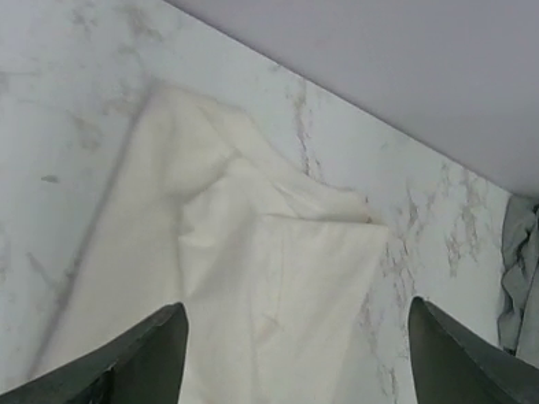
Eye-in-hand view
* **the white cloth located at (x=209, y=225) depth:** 451 mm
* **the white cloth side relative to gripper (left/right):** left
